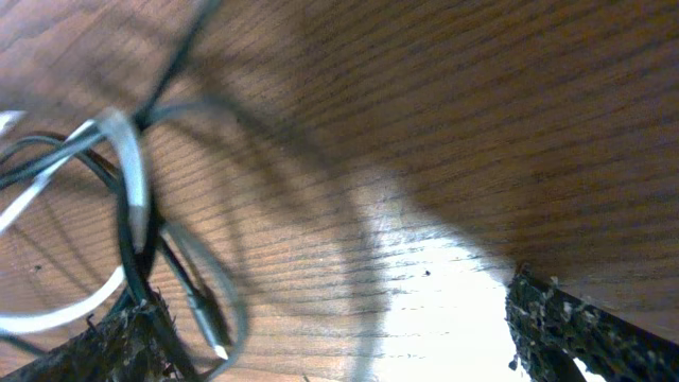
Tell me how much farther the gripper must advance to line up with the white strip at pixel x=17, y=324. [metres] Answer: 0.121 m from the fingertips.
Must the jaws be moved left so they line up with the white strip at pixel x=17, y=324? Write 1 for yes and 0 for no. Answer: 1
